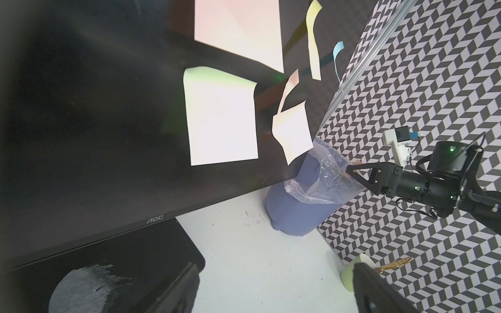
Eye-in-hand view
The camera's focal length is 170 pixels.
### If the end effector travels 20 cm straight along where it's pointed, does it stop short of the green square at <222, 119>?
nope

### What lateral offset do the fingertips have to make up to be aligned with the green square at <222, 119>? Measure in centimeters. A rough figure will do. Number only. Positive means right.
-4

### In this camera frame, is the green square at <222, 119> above or below where the gripper is pointing, i.e. should it move up or down?
up

